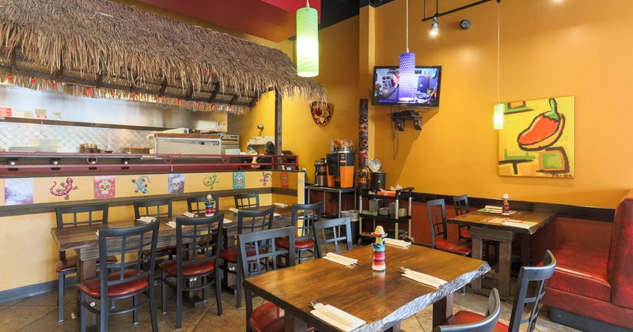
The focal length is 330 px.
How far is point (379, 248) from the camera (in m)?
2.18
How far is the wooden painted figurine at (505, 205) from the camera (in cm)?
427.9
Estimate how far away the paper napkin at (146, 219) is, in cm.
377.1
